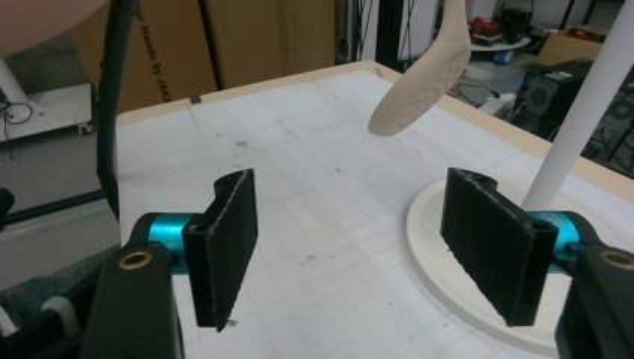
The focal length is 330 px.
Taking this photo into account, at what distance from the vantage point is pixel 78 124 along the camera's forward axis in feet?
6.102

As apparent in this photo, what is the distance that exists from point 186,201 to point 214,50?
1.747 metres

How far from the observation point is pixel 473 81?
2.755m

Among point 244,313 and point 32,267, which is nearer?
point 244,313

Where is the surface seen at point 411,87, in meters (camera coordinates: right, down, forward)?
(0.055, -0.053, 0.187)

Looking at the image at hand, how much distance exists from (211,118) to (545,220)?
1.818 feet

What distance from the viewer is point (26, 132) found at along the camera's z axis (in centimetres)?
177.4

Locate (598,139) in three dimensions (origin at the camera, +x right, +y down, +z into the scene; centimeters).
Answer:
(133.3, -18.5, 152.3)

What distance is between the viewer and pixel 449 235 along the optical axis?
0.105m

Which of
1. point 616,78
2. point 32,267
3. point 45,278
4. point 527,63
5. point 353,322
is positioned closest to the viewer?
point 616,78

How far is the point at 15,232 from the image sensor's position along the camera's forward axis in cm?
124.5

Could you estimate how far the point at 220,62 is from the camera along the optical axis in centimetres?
189.6

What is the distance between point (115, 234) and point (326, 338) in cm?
124.9

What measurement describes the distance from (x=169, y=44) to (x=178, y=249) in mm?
1970

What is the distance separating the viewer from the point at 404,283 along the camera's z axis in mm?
286

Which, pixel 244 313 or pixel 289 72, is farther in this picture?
pixel 289 72

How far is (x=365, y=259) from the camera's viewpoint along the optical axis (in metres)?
0.308
